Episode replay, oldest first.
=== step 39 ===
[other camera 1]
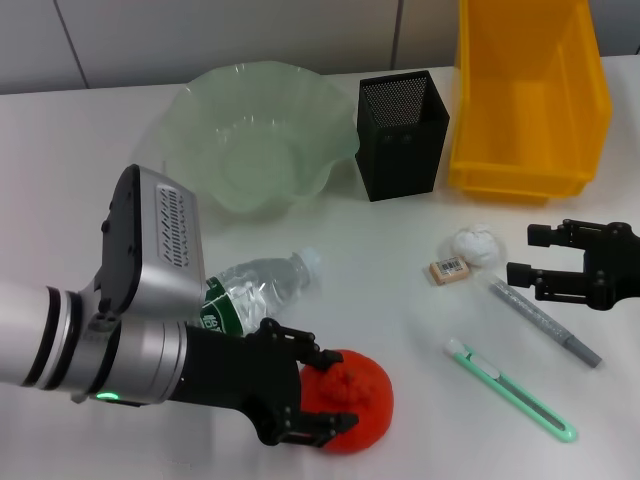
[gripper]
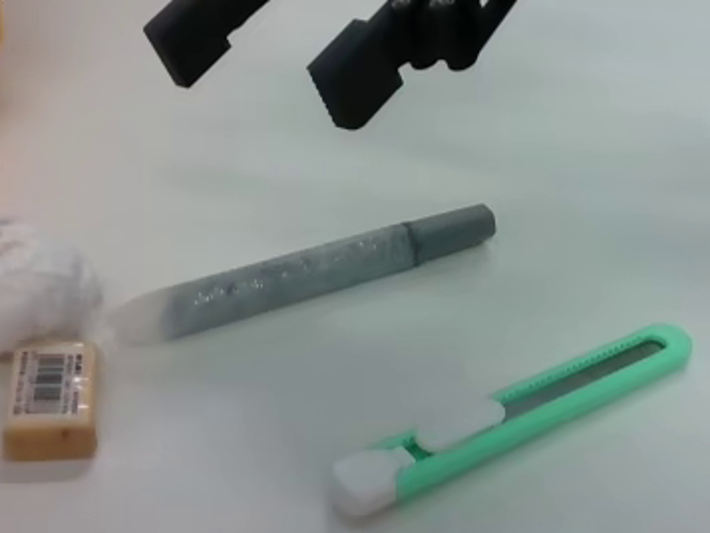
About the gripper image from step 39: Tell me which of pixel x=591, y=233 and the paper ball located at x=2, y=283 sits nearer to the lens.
Should be the paper ball located at x=2, y=283.
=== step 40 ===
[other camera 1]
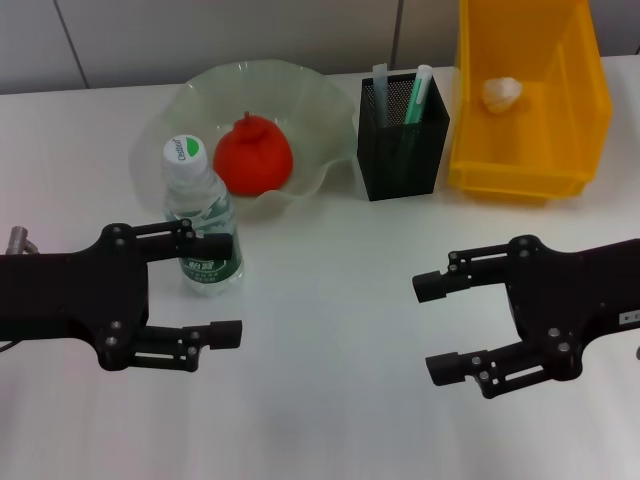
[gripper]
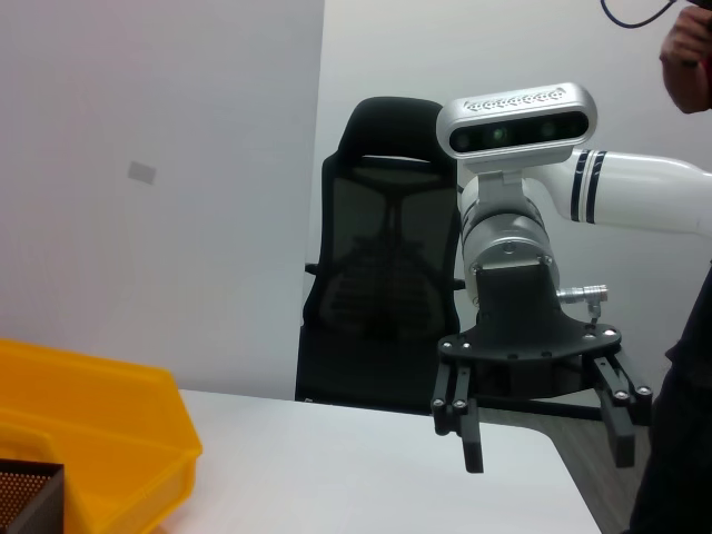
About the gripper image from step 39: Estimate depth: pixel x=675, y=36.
Roughly 543 millimetres.
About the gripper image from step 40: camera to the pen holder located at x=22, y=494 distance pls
Roughly 403 millimetres.
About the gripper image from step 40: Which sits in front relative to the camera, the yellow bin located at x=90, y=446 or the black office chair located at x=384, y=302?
The yellow bin is closer.
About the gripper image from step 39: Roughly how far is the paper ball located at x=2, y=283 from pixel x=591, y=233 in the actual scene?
197 millimetres
